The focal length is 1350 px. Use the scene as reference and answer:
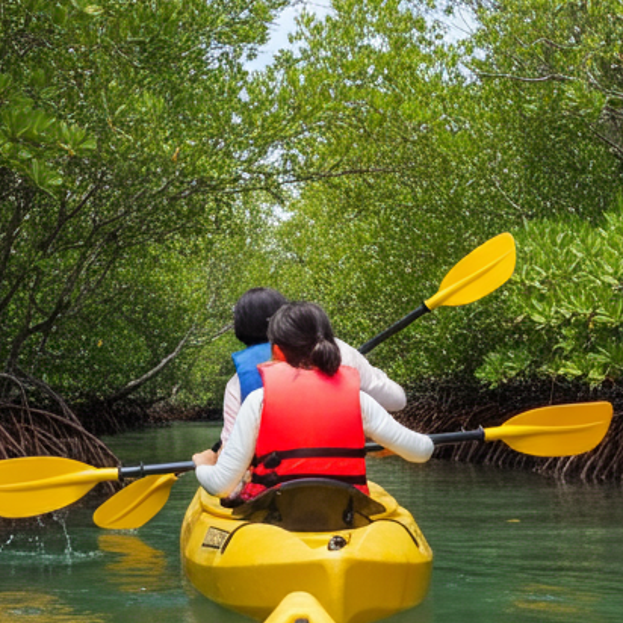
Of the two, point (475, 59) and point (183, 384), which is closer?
point (475, 59)

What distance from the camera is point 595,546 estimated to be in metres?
6.34

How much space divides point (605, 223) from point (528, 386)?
2703 mm

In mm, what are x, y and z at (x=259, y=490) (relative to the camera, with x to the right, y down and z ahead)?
(-168, 600, 4623)

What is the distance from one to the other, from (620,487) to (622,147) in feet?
10.1

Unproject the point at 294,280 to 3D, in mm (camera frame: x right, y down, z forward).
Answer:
(-279, -544, 23478)

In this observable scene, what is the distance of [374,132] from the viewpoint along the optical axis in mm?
11456

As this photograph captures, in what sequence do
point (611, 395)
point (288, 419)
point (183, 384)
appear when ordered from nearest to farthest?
1. point (288, 419)
2. point (611, 395)
3. point (183, 384)

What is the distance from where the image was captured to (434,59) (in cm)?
1194

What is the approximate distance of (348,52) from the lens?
1165cm

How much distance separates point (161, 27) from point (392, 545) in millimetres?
6131

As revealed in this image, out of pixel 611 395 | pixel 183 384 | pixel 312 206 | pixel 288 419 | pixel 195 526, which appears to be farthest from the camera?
pixel 183 384

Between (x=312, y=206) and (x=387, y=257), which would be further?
(x=312, y=206)

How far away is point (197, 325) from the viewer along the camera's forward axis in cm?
1932

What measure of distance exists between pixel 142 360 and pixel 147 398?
4.80 metres

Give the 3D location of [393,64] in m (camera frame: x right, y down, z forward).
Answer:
(0.71, -2.14, 11.60)

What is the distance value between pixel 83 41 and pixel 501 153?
4.41 m

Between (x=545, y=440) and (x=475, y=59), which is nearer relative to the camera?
(x=545, y=440)

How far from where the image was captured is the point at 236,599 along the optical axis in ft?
14.6

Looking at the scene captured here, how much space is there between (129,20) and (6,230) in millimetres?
1860

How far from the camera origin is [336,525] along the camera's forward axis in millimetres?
4572

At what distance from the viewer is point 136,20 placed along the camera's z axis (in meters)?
9.37

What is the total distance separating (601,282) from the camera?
900 cm
